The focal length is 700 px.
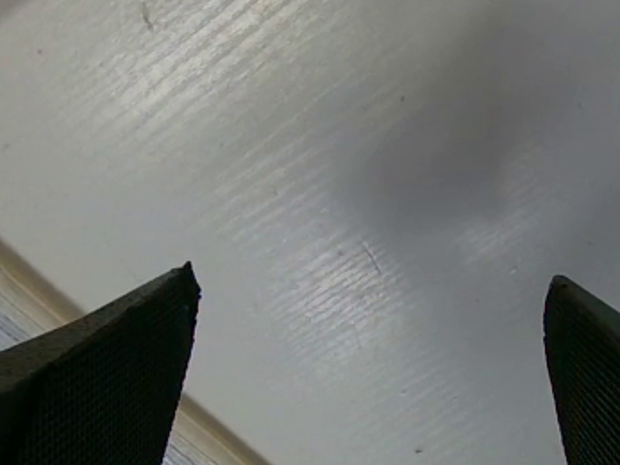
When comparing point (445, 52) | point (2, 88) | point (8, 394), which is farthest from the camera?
point (2, 88)

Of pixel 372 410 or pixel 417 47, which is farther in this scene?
pixel 372 410

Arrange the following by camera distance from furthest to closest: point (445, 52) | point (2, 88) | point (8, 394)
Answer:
1. point (2, 88)
2. point (445, 52)
3. point (8, 394)

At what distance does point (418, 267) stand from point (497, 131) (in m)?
0.055

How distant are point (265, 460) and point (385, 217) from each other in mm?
108

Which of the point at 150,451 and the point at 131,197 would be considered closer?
the point at 150,451

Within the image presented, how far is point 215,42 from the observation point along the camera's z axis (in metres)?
0.232

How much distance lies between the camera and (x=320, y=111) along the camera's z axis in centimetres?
23.5

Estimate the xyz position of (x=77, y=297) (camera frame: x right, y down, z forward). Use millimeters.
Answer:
(-83, 23, 264)

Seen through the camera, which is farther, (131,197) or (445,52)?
(131,197)

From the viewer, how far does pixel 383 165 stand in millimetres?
237

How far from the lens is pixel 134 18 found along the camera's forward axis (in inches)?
9.17

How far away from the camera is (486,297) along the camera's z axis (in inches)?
9.71

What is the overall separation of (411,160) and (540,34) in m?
0.059

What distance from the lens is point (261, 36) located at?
0.230 m

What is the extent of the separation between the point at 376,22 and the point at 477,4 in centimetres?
3.3

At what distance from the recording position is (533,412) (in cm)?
25.8

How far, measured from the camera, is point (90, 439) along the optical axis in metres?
0.106

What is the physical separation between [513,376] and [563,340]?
0.437 feet

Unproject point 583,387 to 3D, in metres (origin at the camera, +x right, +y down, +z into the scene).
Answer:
(0.046, 0.026, 0.114)

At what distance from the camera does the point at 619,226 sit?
23.4 cm

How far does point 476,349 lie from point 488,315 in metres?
0.014

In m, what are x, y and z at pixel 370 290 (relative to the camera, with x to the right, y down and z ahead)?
(0.022, 0.021, 0.251)
